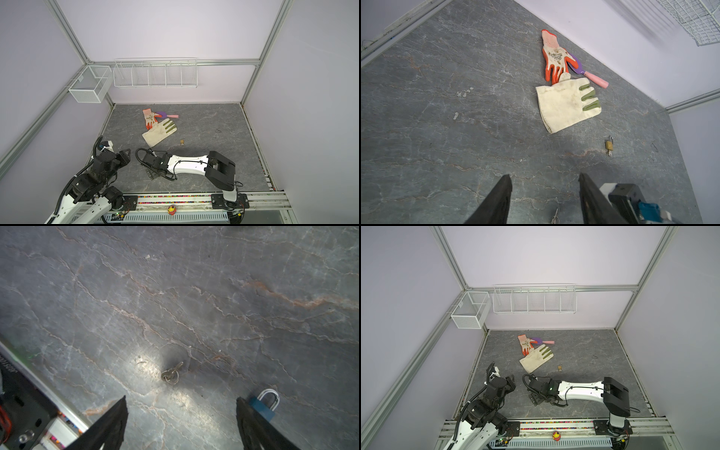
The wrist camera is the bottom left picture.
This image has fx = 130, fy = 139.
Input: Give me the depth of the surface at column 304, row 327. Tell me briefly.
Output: I'd estimate 13.7cm.
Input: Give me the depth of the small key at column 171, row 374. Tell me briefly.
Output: I'd estimate 14.4cm.
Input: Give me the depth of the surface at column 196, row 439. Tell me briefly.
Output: I'd estimate 14.6cm.
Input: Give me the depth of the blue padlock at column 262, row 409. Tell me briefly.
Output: I'd estimate 13.2cm.
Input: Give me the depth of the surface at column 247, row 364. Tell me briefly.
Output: I'd estimate 14.2cm.
